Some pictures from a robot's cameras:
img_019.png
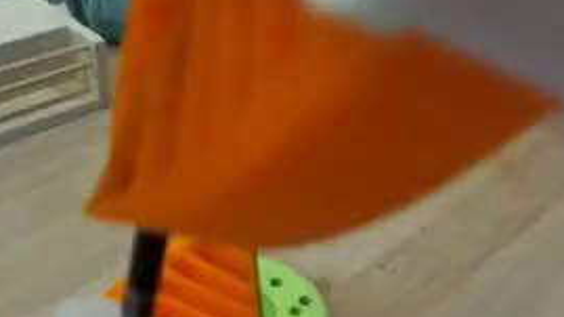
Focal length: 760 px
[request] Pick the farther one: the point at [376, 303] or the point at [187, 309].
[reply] point at [376, 303]
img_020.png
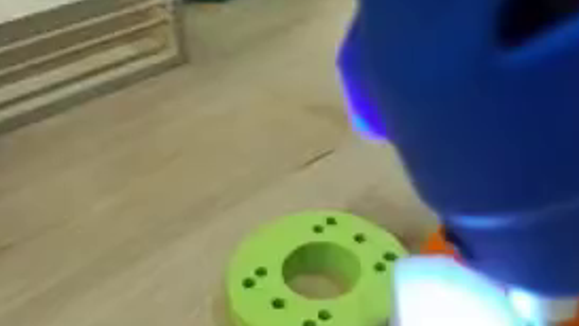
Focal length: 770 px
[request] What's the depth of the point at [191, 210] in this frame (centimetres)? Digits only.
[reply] 43.4
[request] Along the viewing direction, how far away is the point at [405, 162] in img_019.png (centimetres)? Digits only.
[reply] 7.8
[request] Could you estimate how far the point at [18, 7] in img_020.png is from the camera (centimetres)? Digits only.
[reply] 51.2
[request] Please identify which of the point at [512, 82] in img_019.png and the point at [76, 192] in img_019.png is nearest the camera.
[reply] point at [512, 82] in img_019.png
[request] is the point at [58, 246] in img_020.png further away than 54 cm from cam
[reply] No
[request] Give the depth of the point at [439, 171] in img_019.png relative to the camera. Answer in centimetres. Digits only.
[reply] 8.0
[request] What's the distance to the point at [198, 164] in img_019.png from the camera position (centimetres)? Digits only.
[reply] 9.0
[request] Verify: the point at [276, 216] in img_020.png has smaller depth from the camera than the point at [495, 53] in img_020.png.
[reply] No
